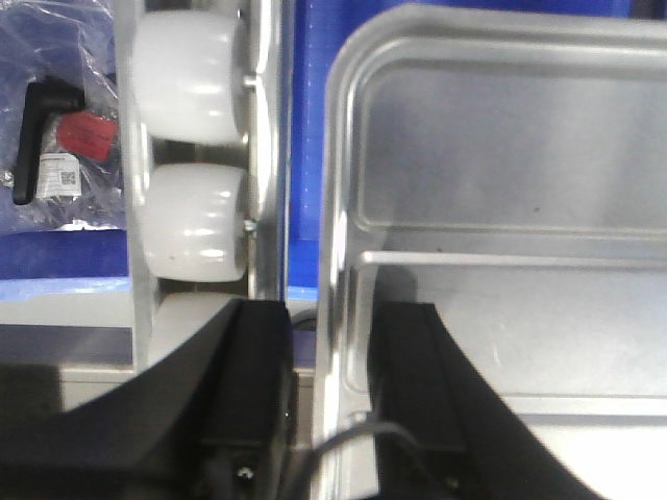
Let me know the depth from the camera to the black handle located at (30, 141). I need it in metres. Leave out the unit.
0.543
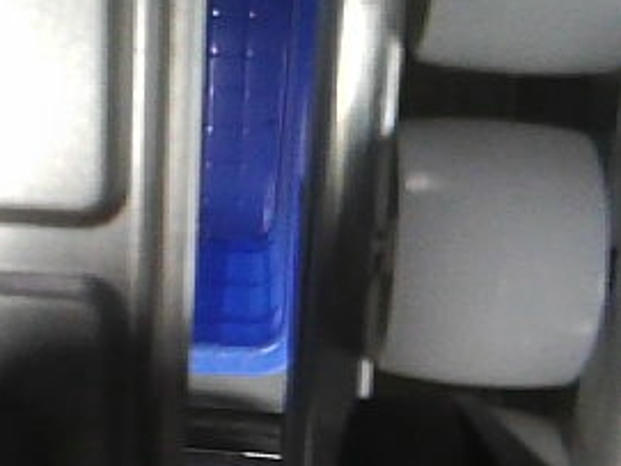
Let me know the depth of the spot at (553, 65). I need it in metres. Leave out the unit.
0.133
